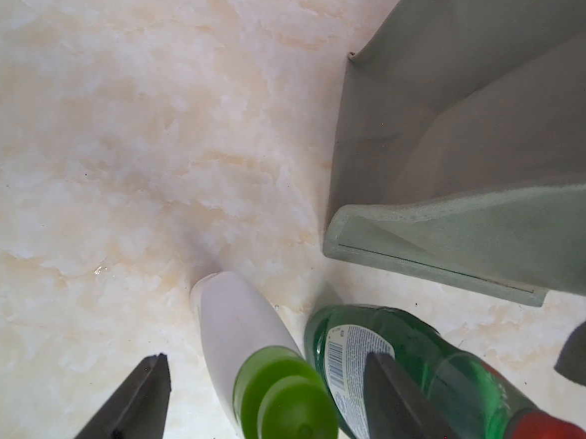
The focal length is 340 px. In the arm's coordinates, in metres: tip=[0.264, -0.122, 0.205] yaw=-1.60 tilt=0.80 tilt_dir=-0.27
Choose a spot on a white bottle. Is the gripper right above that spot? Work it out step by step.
White bottle: pixel (274, 395)
Where the gripper would land: (259, 372)
Gap right in the image ~ 0.003 m
Gap up in the image ~ -0.005 m
Image right, in the arm's axes = (cos(yaw), sin(yaw)) = (cos(-1.60), sin(-1.60)) = (-0.029, -1.000)
Image up, in the arm's axes = (-sin(yaw), cos(yaw)) = (1.000, -0.029)
Move = gap right * image right + gap up * image up = 0.003 * (-0.029, -1.000) + (-0.005) * (1.000, -0.029) = (-0.005, -0.003) m
New position = tip + move = (0.264, -0.122) + (-0.005, -0.003) = (0.259, -0.125) m
Distance to move = sqrt((-0.005)**2 + (-0.003)**2) = 0.006 m
Lined up (within 0.02 m)? 0.006 < 0.02, so yes
